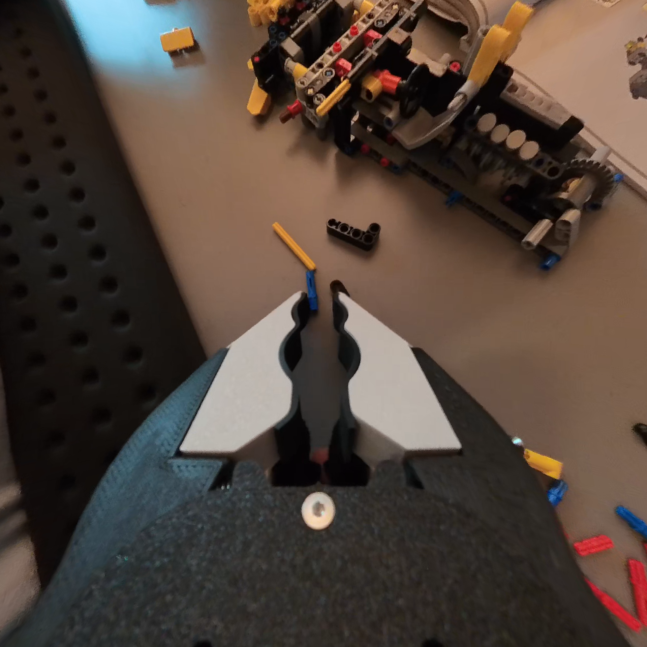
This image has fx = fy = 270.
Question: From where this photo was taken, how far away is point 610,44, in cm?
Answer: 18.1 cm

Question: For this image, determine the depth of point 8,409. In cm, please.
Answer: 13.7 cm

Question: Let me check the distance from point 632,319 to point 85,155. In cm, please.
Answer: 33.3 cm

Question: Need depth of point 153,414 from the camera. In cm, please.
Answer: 7.2 cm

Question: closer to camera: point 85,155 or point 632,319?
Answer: point 632,319

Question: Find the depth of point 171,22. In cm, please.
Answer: 21.9 cm

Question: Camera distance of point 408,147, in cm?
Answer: 16.0 cm

